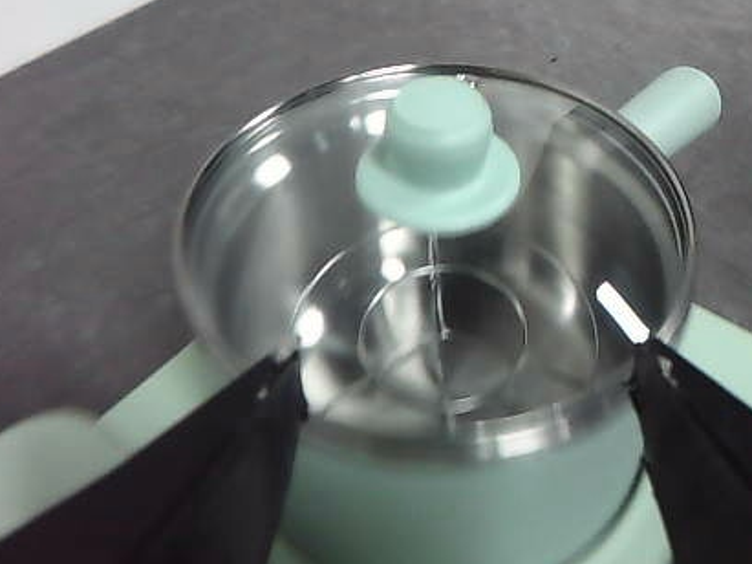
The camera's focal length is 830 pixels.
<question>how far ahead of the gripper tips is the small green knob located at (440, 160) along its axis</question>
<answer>10.9cm from the fingertips.</answer>
